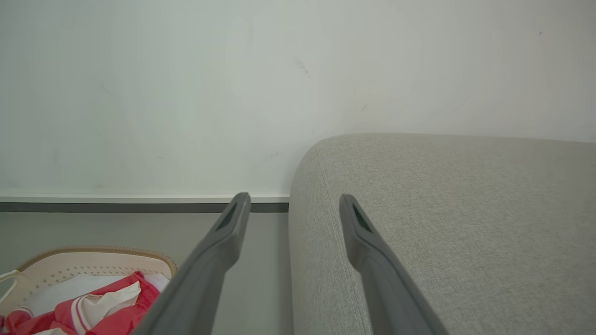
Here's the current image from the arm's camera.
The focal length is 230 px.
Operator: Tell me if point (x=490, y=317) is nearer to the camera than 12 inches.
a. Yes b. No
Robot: a
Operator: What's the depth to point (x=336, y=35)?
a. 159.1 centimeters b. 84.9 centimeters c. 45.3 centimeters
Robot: c
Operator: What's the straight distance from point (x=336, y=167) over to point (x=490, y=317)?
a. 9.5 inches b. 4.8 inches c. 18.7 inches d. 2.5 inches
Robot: a
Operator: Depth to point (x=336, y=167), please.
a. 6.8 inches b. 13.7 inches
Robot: b
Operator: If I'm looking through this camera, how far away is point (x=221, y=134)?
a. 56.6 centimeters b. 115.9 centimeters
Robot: a
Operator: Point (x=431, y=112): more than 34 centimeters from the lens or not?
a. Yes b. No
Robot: a
